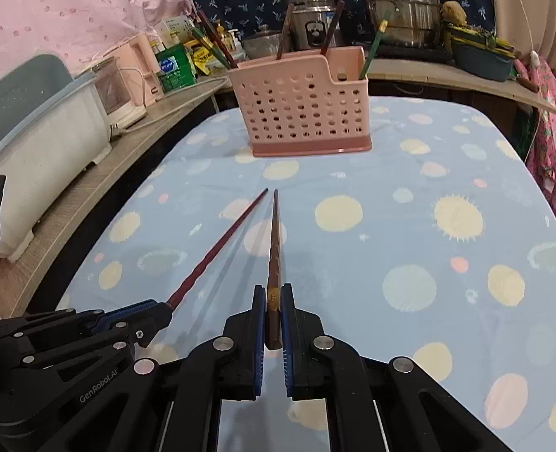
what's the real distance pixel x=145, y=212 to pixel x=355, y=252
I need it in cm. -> 31.5
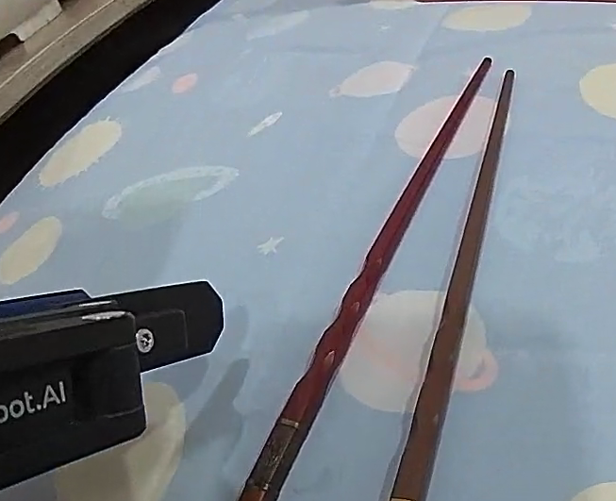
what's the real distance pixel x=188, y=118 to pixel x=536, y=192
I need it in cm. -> 21.0
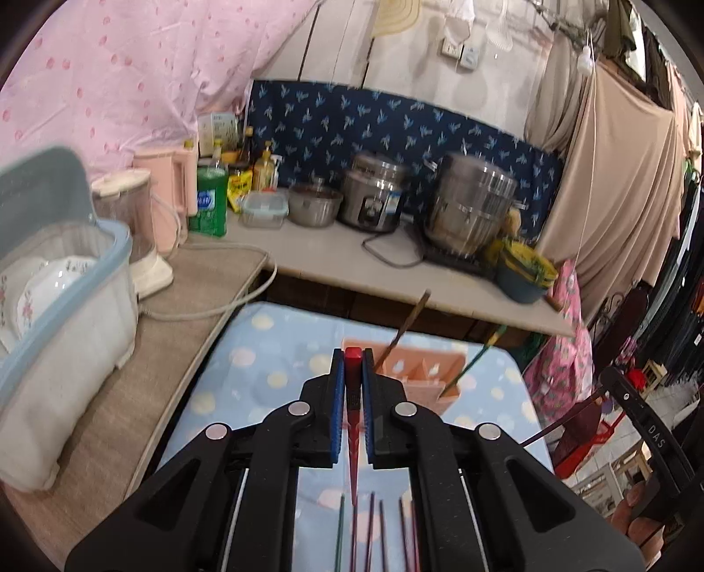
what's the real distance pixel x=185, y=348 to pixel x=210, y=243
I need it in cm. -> 34.2
